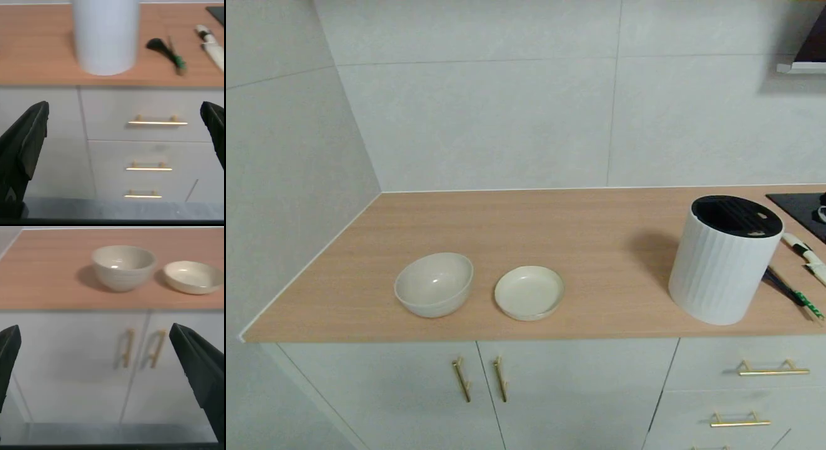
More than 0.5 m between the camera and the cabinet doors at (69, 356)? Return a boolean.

True

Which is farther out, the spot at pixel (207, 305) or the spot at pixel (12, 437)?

The spot at pixel (12, 437).

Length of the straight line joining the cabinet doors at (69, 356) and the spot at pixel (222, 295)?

0.420 m.

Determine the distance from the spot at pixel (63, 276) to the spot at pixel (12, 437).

0.618 m.

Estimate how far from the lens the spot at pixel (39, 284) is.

0.497 m.

